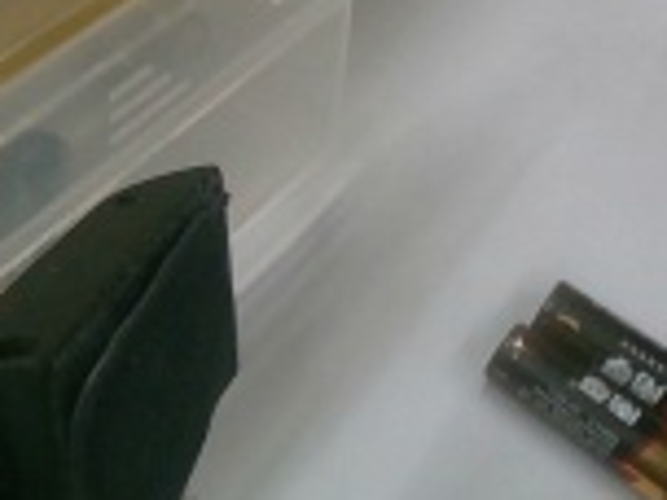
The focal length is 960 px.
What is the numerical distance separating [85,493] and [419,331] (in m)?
0.149

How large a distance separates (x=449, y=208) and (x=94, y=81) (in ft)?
0.419

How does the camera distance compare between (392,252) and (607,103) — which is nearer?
(392,252)

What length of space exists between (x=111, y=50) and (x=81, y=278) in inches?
1.88

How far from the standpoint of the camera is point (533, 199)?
0.764 ft

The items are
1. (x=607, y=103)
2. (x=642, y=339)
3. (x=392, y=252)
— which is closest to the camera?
(x=642, y=339)

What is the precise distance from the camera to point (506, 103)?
0.247 metres

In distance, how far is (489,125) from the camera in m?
0.243

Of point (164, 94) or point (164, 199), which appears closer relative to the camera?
point (164, 199)

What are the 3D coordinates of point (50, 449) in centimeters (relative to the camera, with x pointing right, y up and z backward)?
(-1.9, -1.3, -6.9)

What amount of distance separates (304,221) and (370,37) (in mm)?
61

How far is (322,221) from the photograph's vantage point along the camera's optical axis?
22.7 centimetres

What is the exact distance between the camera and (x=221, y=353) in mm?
96

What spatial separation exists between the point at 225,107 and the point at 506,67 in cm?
11.8

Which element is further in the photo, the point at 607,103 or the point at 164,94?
the point at 607,103

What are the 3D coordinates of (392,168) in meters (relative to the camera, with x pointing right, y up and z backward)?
(0.015, 0.020, -0.235)

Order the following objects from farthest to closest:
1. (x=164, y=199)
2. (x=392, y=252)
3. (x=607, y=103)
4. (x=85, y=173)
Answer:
(x=607, y=103), (x=392, y=252), (x=85, y=173), (x=164, y=199)

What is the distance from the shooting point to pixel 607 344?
0.657ft

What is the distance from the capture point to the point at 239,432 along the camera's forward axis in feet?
0.665

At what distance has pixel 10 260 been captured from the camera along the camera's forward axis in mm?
115

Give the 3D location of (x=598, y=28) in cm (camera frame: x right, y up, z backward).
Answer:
(7.6, 6.4, -26.2)

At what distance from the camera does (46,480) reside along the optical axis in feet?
0.229

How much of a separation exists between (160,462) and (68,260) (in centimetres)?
1.8
